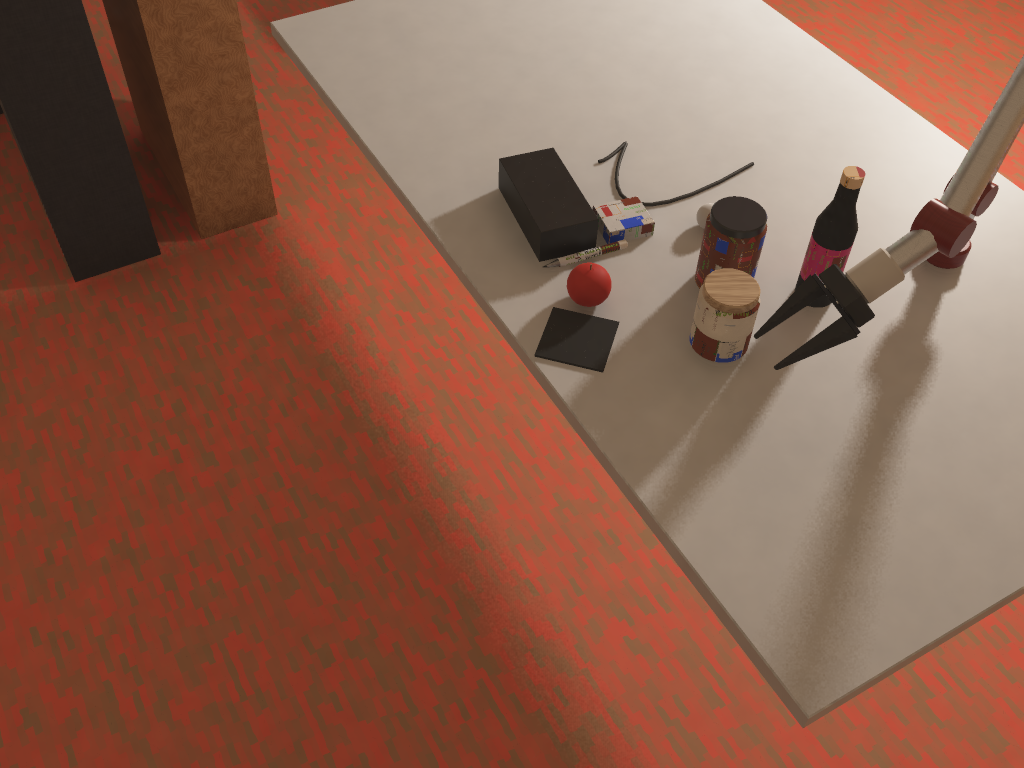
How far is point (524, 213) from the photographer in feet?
5.41

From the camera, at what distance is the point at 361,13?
2114 mm

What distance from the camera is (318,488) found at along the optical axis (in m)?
2.39

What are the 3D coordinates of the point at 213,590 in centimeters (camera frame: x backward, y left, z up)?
(-221.3, 63.3, -43.8)

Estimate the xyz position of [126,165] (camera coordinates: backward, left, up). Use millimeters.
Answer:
(-2651, 979, 555)

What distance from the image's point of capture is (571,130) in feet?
6.13

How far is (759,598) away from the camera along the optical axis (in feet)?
4.12

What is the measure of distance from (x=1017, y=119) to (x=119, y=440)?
2.00m

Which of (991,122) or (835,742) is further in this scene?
(835,742)

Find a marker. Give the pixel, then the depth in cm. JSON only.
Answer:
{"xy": [588, 254], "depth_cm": 163.6}

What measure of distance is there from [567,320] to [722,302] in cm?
24.1

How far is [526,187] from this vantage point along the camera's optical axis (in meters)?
1.66

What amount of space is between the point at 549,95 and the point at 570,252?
0.44 metres

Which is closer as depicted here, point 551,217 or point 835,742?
point 551,217

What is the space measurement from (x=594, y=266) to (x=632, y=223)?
15.8cm

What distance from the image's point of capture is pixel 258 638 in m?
2.14

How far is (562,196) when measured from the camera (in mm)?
1649

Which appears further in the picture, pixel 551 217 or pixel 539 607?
pixel 539 607
